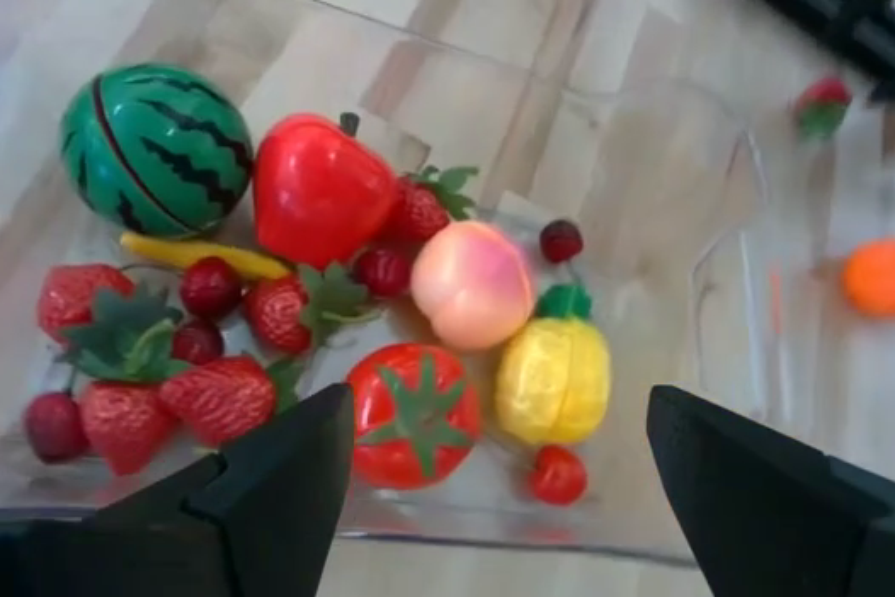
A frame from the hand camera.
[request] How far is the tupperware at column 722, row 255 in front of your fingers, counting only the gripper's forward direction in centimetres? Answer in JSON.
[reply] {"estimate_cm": 23.1}
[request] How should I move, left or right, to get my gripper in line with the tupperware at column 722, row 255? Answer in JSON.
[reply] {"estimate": "right"}
